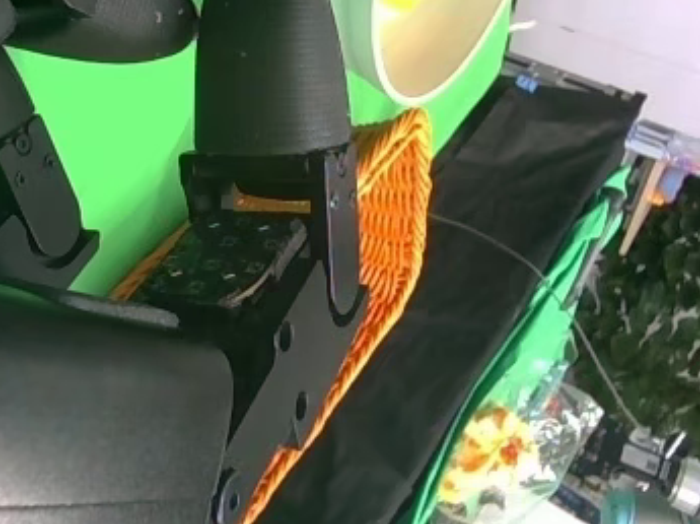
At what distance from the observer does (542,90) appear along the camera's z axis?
1285mm

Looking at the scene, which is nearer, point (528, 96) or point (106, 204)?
point (106, 204)

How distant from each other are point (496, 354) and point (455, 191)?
0.836 feet

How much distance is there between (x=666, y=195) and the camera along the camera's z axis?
3.384 meters

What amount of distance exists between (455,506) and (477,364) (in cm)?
19.2

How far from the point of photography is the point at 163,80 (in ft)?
1.211

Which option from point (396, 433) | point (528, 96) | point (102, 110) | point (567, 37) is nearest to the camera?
point (102, 110)

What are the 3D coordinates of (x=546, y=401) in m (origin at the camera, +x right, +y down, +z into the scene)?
(0.250, 0.176, 1.082)

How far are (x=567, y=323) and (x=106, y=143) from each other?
97.6cm

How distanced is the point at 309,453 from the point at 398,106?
50.1 centimetres

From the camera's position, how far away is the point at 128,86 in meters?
0.348

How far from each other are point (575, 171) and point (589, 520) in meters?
1.138

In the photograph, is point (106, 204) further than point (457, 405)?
No

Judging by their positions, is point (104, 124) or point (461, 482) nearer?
point (104, 124)

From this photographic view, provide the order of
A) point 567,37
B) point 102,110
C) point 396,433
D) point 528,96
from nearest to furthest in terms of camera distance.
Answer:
point 102,110, point 396,433, point 528,96, point 567,37

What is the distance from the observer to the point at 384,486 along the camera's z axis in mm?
964

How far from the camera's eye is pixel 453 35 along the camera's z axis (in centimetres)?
47.2

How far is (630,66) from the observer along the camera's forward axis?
2.716 meters

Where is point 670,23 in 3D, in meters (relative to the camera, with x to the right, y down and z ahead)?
(0.999, -0.752, 2.535)

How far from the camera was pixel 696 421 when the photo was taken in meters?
4.169

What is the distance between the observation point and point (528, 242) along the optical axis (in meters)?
1.138

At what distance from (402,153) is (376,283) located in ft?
0.433

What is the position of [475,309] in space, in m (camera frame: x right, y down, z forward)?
(0.163, 0.060, 1.085)
